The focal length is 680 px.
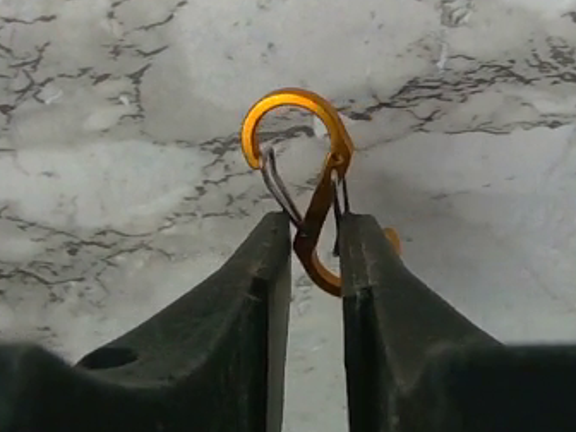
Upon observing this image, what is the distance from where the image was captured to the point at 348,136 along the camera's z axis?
173 millimetres

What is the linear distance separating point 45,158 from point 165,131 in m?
0.038

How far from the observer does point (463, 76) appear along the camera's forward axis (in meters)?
0.162

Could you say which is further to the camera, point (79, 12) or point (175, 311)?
point (79, 12)

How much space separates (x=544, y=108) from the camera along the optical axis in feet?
0.524

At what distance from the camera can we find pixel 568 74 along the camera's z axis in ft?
0.512

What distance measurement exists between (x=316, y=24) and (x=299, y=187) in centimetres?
4.3

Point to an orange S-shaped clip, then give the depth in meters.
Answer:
(300, 167), 0.179 meters

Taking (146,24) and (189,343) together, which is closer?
(189,343)

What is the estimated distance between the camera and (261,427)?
94 millimetres

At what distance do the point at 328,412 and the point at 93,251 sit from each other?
0.267ft

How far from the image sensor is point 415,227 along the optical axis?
0.176 metres

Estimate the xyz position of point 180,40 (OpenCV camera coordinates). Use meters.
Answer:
(-0.028, -0.046, 0.177)

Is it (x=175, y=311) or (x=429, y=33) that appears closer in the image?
(x=175, y=311)

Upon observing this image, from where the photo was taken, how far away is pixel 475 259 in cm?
17.5

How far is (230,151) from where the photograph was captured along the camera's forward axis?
0.183m

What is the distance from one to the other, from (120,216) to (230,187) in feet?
0.112

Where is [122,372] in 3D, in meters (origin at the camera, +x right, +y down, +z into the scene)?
(-0.016, 0.015, 0.070)
